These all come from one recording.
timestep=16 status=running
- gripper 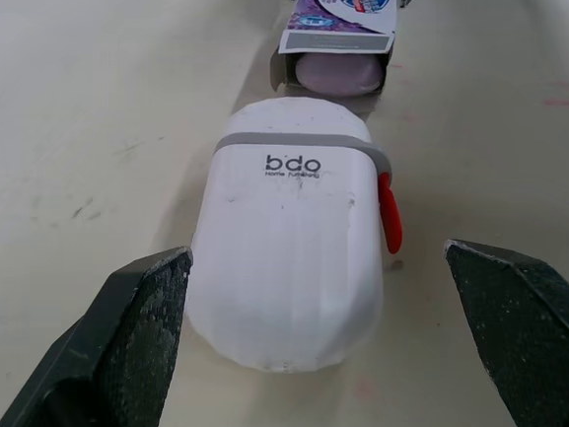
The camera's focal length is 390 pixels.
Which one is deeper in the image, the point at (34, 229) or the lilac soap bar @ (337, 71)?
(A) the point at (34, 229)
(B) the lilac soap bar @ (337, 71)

B

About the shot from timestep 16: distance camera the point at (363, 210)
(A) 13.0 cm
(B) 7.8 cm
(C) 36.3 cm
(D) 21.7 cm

A

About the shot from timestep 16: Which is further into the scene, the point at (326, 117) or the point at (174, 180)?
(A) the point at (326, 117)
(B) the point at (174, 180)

B

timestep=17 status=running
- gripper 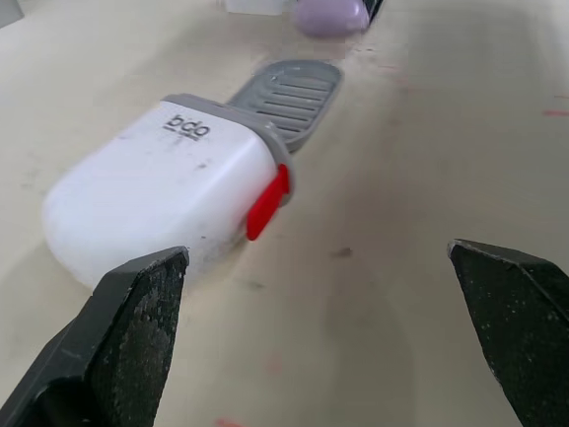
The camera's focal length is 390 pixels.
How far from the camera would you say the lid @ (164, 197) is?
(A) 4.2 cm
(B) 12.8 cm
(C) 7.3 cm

B

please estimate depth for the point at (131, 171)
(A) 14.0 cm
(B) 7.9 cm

A

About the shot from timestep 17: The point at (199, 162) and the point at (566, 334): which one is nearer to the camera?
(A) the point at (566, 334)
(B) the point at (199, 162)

A

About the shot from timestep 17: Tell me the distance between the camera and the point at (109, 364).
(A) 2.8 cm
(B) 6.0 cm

B

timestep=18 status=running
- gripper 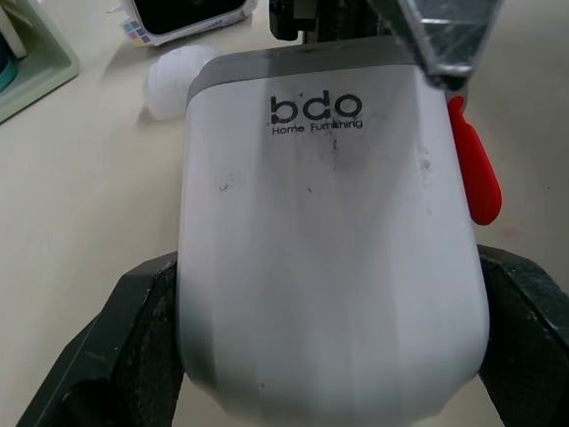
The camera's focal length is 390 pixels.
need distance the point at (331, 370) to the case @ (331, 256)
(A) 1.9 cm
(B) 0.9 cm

A

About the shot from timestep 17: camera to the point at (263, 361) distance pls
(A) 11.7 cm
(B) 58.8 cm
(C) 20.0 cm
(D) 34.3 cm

A

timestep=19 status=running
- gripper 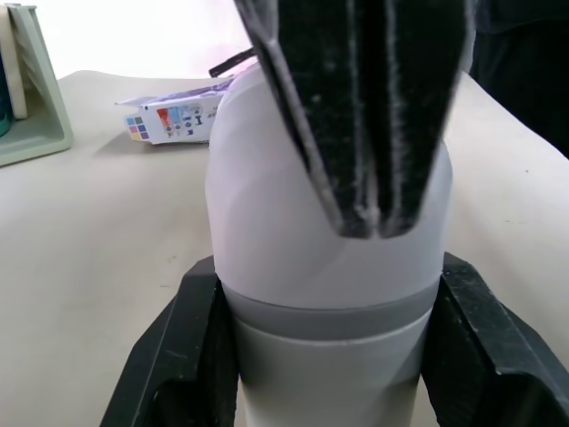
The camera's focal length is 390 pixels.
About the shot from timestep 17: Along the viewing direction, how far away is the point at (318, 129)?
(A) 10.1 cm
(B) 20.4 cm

B

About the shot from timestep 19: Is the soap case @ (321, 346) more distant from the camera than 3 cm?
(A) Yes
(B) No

A

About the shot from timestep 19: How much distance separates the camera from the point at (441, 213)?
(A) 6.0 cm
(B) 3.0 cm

A

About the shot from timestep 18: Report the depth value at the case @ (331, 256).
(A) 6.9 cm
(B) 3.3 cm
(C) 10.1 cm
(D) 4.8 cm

A

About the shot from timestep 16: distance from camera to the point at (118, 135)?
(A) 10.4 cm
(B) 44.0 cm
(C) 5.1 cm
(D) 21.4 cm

D

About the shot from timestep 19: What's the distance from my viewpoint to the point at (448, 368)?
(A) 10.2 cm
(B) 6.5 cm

B

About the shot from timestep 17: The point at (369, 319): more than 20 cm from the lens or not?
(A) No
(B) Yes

A

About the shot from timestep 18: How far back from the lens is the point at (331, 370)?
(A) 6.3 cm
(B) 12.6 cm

A

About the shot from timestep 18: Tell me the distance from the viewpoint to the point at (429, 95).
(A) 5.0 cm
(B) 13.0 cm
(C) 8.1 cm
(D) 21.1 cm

C

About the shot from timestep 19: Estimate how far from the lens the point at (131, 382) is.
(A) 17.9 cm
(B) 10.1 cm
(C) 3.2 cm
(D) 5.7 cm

D

